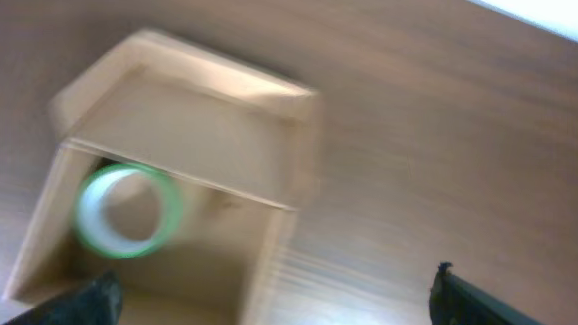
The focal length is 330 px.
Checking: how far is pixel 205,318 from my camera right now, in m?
0.327 meters
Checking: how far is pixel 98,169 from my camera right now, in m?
0.333 meters
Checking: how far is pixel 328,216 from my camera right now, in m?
0.405 meters
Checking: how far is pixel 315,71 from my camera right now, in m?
0.416 meters
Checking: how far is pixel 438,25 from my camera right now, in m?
0.456 meters
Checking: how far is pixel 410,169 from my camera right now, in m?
0.431 meters
